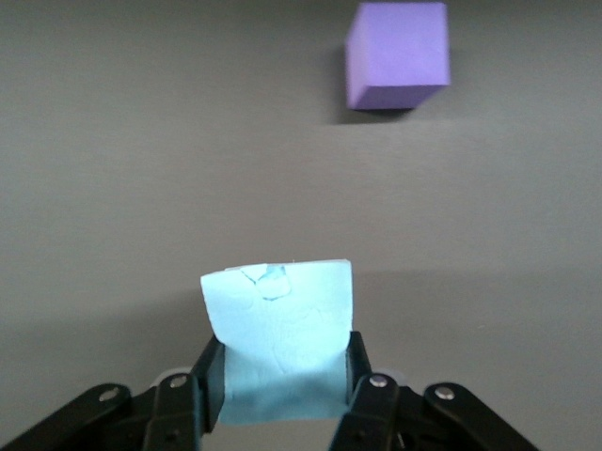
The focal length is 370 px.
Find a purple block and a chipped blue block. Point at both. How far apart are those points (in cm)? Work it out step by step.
Purple block: pixel (398, 47), depth ≈ 26.2 cm
Chipped blue block: pixel (280, 317), depth ≈ 14.3 cm
Gap across the image ≈ 18.3 cm
Depth gap = 26.2 - 14.3 = 11.9 cm
Straight-line distance = sqrt(gap across the image^2 + depth gap^2) = sqrt(18.3^2 + 11.9^2) = 21.8 cm
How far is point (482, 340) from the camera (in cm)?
33.6
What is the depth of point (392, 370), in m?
0.330
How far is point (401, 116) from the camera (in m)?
0.323
